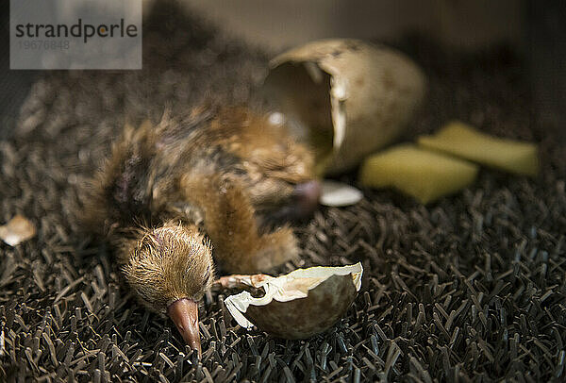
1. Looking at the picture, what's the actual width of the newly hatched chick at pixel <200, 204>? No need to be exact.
0.07 m
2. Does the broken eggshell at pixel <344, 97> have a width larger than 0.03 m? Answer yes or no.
yes
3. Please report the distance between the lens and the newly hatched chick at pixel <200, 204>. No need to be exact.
0.33 m
